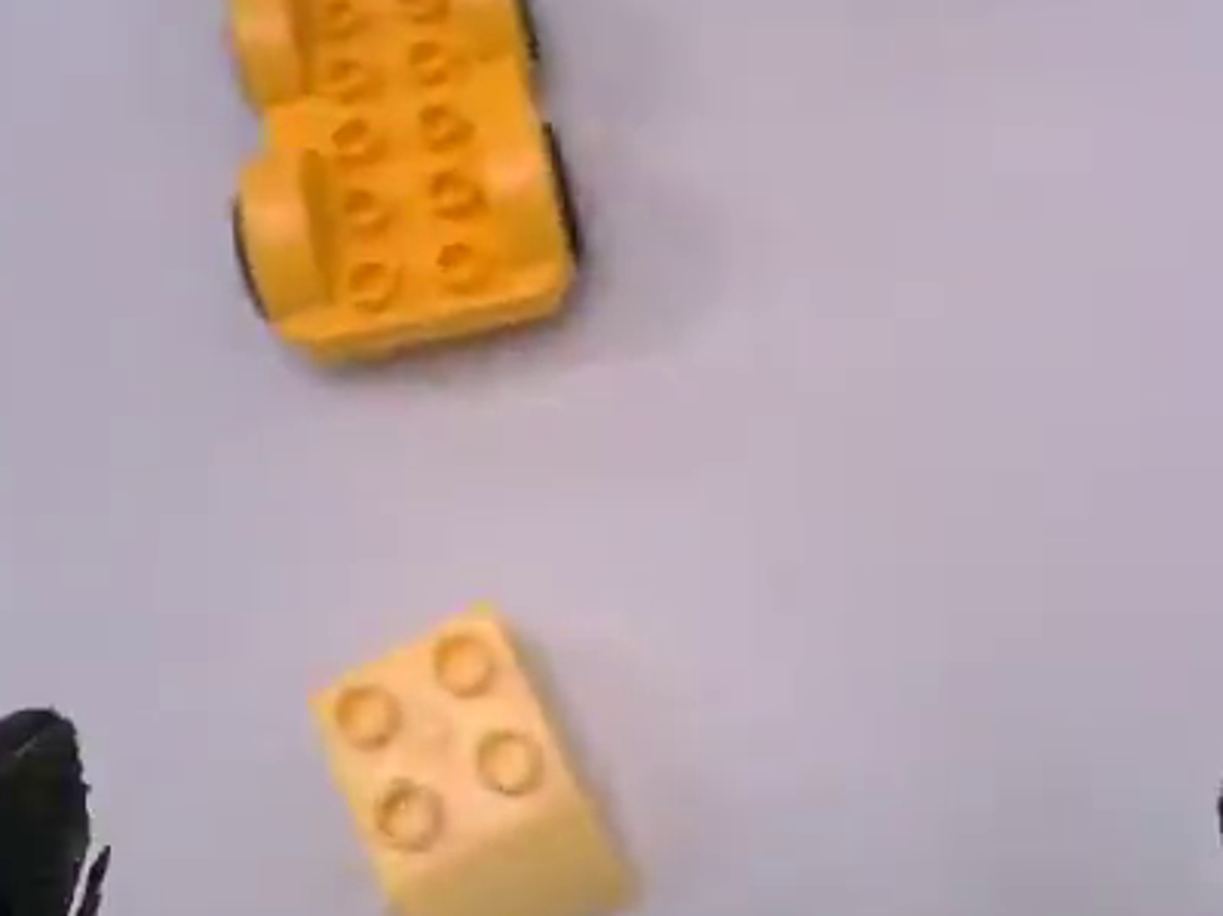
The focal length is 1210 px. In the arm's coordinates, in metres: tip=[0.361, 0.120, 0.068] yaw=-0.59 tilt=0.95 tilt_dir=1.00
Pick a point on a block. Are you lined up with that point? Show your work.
Block: at (498, 856)
Going straight down, the gripper lands at: (685, 879)
Error right in the image ≈ -0.026 m
Error up in the image ≈ 0.002 m
Image right, in the arm's axes = (cos(yaw), sin(yaw)) = (cos(-0.59), sin(-0.59)) = (0.831, -0.556)
Image up, in the arm's axes = (-sin(yaw), cos(yaw)) = (0.556, 0.831)
Move = error right × image right + error up × image up = -0.026 × (0.831, -0.556) + 0.002 × (0.556, 0.831) = (-0.020, 0.016) m
New position = tip + move = (0.361, 0.120) + (-0.020, 0.016) = (0.341, 0.136) m
Length of the move = √((-0.020)² + 0.016²) = 0.026 m
Lined up (within 0.02 m)? 0.026 ≥ 0.02, so no
